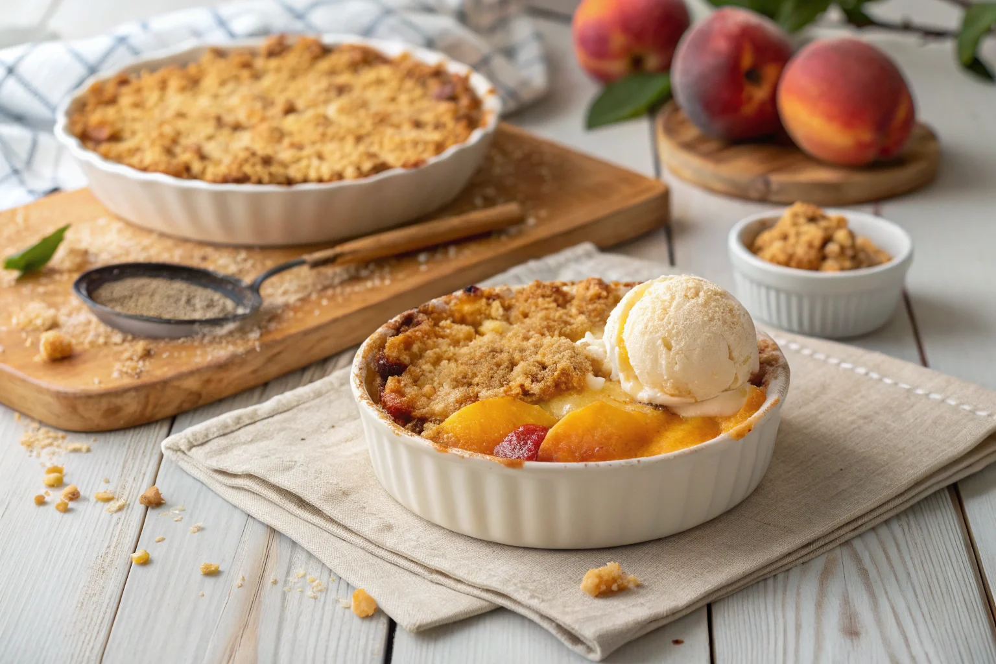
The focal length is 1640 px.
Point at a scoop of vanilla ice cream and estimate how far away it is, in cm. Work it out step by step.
Position in the image: (682, 347)
Edges: (611, 314), (750, 375)
Size in pixels = √((750 − 611)² + (375 − 314)²) = 152 px
True size ≈ 5.7 cm
Distance = focal length × true size / size in pixels = 1640 × 5.7 / 152 = 61.5 cm
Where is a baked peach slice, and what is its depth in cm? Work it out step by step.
Position in the image: (487, 423)
Edges: (426, 437), (546, 411)
Size in pixels = √((546 − 426)² + (437 − 411)²) = 123 px
True size ≈ 4.5 cm
Distance = focal length × true size / size in pixels = 1640 × 4.5 / 123 = 60.0 cm
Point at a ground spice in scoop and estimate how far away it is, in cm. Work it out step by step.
Position in the image: (163, 299)
Edges: (91, 294), (235, 307)
Size in pixels = √((235 − 91)² + (307 − 294)²) = 145 px
True size ≈ 6.5 cm
Distance = focal length × true size / size in pixels = 1640 × 6.5 / 145 = 73.5 cm
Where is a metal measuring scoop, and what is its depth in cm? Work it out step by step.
Position in the image: (252, 291)
Edges: (93, 310), (523, 215)
Size in pixels = √((523 − 93)² + (310 − 215)²) = 440 px
True size ≈ 20.4 cm
Distance = focal length × true size / size in pixels = 1640 × 20.4 / 440 = 76.0 cm
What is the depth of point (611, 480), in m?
0.586
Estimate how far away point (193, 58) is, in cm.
93.1
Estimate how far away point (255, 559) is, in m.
0.617
